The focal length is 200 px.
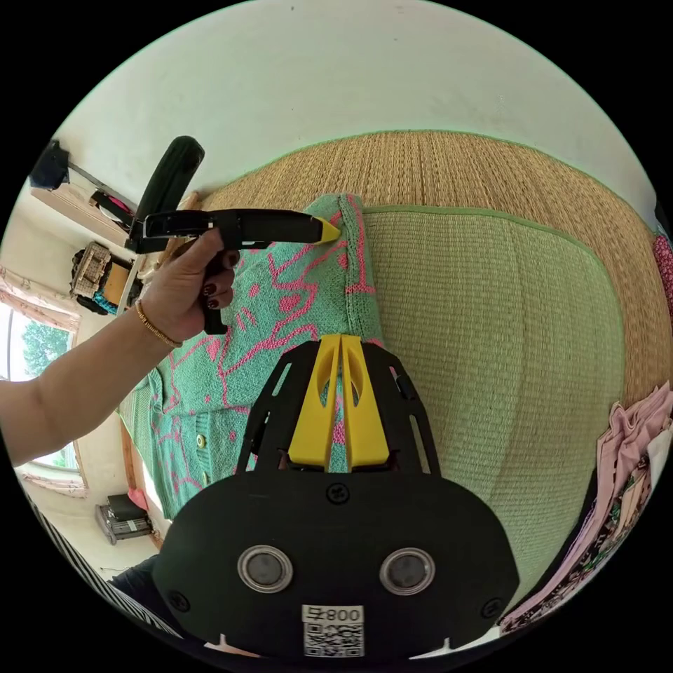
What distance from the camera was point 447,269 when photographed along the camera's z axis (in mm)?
223

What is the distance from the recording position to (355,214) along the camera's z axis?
22.8 centimetres

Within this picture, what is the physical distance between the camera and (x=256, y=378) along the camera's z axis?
0.835 ft

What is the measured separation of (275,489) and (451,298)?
0.249 meters

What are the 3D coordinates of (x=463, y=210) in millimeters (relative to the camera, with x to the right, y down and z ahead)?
(187, -198, 223)

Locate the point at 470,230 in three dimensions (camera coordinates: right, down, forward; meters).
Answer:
(0.184, -0.157, 0.215)

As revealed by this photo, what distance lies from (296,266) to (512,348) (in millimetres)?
294

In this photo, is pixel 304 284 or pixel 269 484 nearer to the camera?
pixel 269 484

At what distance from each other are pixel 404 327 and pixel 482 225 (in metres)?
0.197

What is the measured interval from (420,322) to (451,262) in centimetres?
9.4

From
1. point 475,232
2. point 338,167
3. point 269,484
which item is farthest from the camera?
point 338,167

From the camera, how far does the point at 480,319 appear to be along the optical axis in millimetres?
195

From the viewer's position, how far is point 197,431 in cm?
30.0

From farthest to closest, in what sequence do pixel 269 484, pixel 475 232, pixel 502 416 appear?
pixel 475 232 → pixel 502 416 → pixel 269 484

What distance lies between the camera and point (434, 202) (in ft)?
0.808

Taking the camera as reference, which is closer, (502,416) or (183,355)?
(502,416)

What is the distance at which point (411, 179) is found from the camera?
0.873 feet

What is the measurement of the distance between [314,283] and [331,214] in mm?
101

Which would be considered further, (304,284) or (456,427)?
(304,284)

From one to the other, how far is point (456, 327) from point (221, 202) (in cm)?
78.3

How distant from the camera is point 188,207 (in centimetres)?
53.4

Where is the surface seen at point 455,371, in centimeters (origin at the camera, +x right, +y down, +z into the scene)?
(13.0, 3.4, 19.7)

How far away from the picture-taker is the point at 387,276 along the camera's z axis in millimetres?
253
